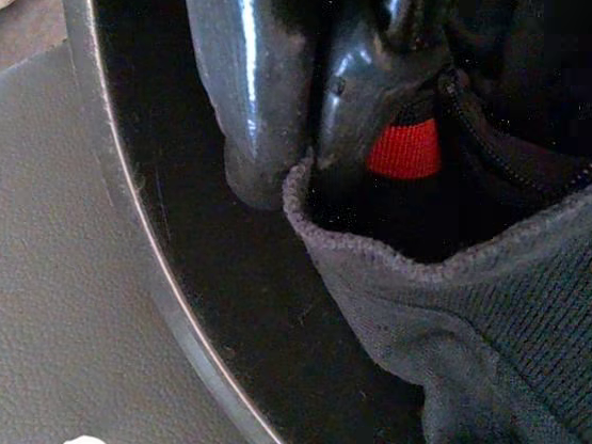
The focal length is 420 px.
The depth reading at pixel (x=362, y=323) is 90 millimeters.
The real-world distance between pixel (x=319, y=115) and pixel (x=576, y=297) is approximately 50 millimeters.
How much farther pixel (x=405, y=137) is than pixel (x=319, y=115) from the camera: 21 millimeters.
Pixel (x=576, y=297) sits 68 millimeters from the camera.
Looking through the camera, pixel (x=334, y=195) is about 79 millimeters away.
